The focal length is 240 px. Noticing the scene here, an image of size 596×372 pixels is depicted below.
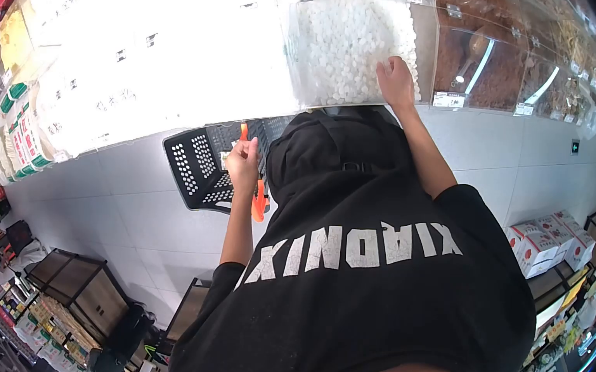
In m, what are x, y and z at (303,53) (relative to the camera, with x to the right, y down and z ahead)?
(0.020, -0.306, 0.491)

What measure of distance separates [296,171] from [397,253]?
0.805ft

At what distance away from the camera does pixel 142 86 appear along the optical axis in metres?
0.454

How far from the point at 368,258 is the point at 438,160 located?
0.973ft

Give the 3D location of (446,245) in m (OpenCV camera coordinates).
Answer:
(0.170, 0.066, 0.226)

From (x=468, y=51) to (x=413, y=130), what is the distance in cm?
31.8

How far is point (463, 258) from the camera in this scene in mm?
211

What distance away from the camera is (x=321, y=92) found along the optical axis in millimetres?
540

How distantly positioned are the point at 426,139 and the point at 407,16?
33.6cm

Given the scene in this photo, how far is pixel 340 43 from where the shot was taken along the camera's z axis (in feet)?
1.666

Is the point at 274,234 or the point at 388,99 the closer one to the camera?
the point at 274,234

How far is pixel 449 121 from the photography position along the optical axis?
135.6 centimetres

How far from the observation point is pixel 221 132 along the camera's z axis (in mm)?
1384

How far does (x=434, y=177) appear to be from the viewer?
0.398 metres

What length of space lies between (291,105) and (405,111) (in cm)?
25.7

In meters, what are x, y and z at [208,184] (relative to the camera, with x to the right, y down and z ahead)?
(-0.488, -0.008, 1.242)

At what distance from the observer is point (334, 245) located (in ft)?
0.789

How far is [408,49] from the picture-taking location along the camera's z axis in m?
0.500

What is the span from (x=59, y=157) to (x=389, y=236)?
114.8 centimetres
